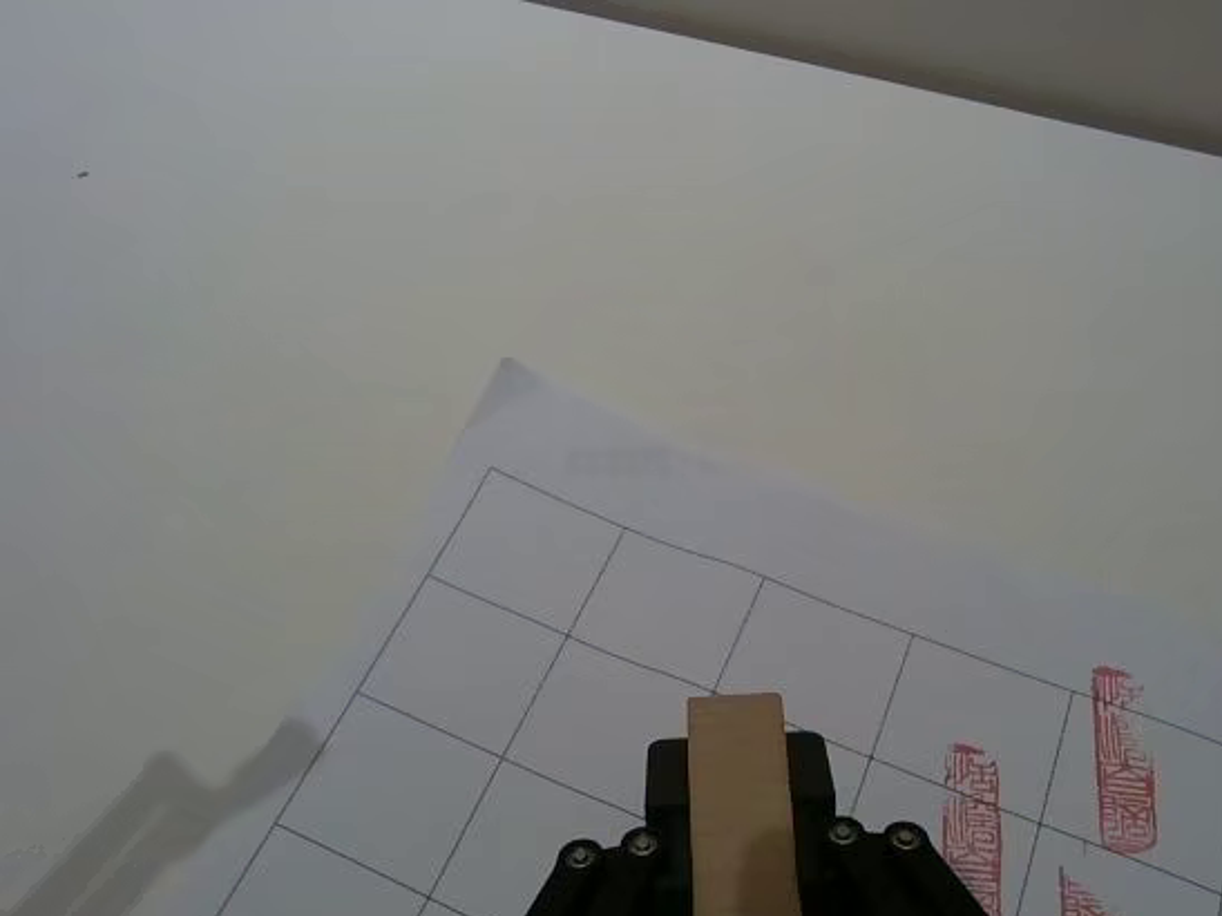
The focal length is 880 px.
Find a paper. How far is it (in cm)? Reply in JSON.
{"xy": [604, 575], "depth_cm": 22.8}
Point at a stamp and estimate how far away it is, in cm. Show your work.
Pixel: (1124, 760)
Endpoints: (1120, 672), (1129, 853)
Span in pixels = sqrt((1129 - 1120)**2 + (853 - 672)**2) = 181 px
Actual span ~ 4.2 cm
Depth = focal length * actual span / span in pixels = 880 * 4.2 / 181 = 20.4 cm
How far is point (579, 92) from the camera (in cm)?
30.0
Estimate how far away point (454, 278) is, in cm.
26.9
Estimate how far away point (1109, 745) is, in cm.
20.6
